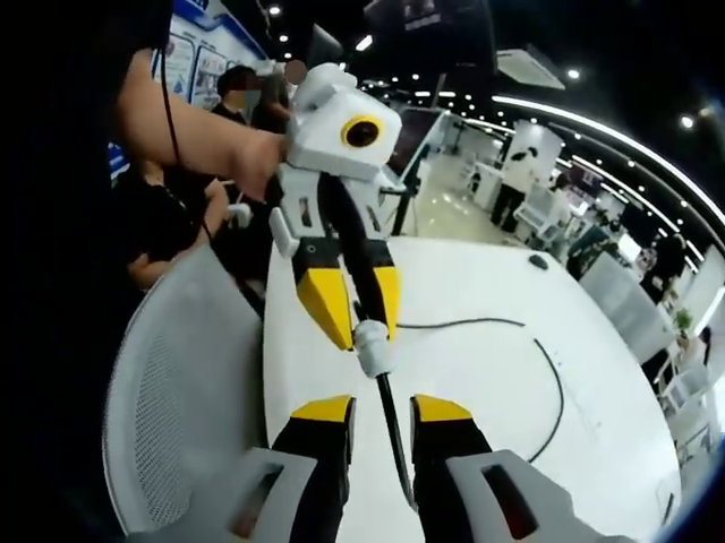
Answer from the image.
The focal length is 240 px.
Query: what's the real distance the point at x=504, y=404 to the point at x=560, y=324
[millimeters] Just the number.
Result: 393
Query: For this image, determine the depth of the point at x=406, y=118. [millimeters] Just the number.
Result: 641
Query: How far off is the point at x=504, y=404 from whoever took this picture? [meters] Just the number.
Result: 0.330
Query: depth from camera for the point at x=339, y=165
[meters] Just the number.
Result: 0.154
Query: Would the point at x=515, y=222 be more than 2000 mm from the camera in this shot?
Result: yes
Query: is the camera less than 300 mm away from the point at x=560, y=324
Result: no
